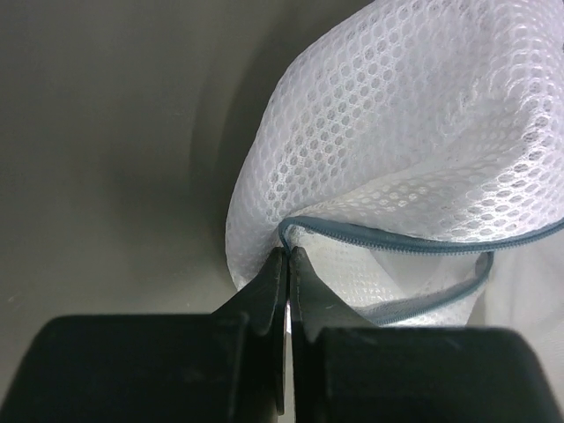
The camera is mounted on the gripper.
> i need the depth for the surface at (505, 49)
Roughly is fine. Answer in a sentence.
The depth is 103 mm.
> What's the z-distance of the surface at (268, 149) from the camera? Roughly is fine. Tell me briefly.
121 mm, roughly.
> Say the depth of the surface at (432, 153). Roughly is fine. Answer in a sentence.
The camera is 114 mm from the surface at (432, 153).
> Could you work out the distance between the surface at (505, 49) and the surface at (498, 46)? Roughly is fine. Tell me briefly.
Around 2 mm.
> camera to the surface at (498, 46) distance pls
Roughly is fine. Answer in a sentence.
It's 104 mm away.
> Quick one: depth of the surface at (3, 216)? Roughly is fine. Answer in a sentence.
That's 96 mm.
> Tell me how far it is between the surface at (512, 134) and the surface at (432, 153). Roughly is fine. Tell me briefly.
About 23 mm, straight-line.
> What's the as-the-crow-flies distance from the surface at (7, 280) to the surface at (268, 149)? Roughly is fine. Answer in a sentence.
The distance is about 90 mm.
